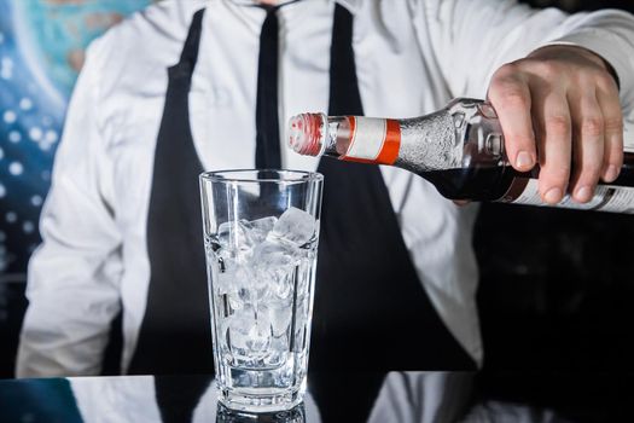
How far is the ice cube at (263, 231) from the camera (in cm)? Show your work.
Opposite edges: (249, 222), (276, 222)
Actual span ≈ 2.1 cm
Span in the image = 276 − 249 = 27 px
Focal length ≈ 800 px
Depth = focal length × actual span ÷ span in the image = 800 × 2.1 ÷ 27 = 62.2 cm
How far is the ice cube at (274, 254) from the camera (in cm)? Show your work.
Opposite edges: (252, 252), (298, 253)
Actual span ≈ 3.7 cm
Span in the image = √((298 − 252)² + (253 − 252)²) = 46 px
Depth = focal length × actual span ÷ span in the image = 800 × 3.7 ÷ 46 = 64.3 cm
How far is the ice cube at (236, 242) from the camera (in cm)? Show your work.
Opposite edges: (238, 219), (238, 260)
Actual span ≈ 3.3 cm
Span in the image = 260 − 219 = 41 px
Depth = focal length × actual span ÷ span in the image = 800 × 3.3 ÷ 41 = 64.4 cm
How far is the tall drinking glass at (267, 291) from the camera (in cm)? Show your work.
Opposite edges: (259, 170), (259, 413)
Actual span ≈ 19.9 cm
Span in the image = 413 − 170 = 243 px
Depth = focal length × actual span ÷ span in the image = 800 × 19.9 ÷ 243 = 65.5 cm
